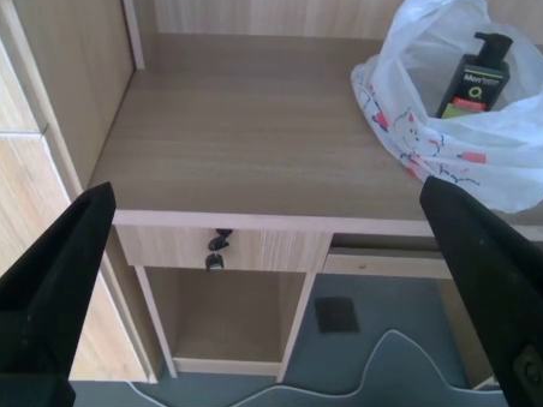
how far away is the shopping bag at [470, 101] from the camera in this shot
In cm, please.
Approx. 58.8 cm.
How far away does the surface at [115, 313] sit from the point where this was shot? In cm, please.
Approx. 65.7 cm.
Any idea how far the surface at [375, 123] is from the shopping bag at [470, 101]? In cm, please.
Approx. 13.6 cm.
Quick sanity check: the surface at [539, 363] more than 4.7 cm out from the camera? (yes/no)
Yes.
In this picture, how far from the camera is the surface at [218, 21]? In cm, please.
Approx. 74.0 cm.
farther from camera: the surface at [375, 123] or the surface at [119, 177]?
The surface at [375, 123].
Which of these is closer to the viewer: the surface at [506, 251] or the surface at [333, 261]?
The surface at [506, 251].
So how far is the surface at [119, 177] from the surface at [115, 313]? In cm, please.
Approx. 29.0 cm.
